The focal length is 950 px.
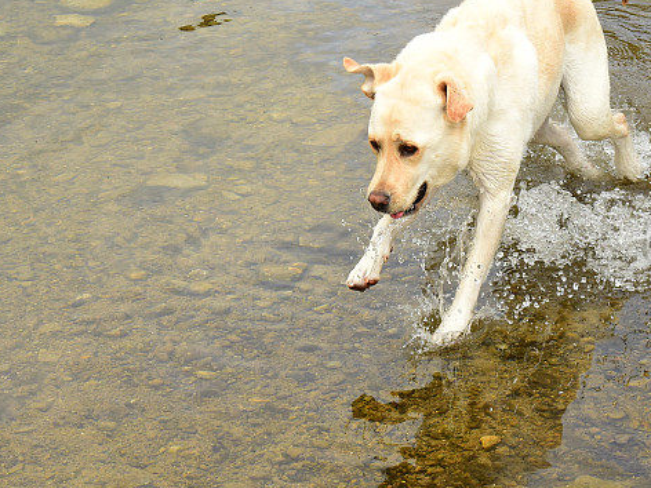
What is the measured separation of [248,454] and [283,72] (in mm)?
4437

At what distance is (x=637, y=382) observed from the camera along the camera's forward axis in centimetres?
447

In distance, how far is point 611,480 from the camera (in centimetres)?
385

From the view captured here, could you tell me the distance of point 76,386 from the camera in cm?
472

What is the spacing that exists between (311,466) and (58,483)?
1.06 m

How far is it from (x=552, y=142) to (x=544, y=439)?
260 cm

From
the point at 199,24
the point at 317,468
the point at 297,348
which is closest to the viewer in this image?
the point at 317,468

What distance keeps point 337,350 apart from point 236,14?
5.06 meters

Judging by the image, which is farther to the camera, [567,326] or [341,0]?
[341,0]

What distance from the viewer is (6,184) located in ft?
21.8

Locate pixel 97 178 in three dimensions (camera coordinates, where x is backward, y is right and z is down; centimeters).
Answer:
(-664, -156, -45)

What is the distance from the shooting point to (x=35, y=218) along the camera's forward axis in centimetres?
623

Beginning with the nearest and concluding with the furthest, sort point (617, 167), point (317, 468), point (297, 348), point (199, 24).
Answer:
point (317, 468), point (297, 348), point (617, 167), point (199, 24)

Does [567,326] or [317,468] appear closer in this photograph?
[317,468]

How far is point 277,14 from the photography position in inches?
354

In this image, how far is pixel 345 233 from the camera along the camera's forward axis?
5.91m

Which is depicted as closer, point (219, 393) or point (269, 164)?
point (219, 393)

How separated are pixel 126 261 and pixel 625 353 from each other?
115 inches

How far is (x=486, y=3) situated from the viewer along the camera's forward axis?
503 cm

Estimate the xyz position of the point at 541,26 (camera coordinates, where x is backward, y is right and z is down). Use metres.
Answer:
(-5.12, 1.18, -1.19)

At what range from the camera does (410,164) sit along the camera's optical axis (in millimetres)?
4353

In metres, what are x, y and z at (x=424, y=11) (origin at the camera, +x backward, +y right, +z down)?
(-8.72, 0.91, -2.15)

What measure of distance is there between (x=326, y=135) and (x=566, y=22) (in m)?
2.20
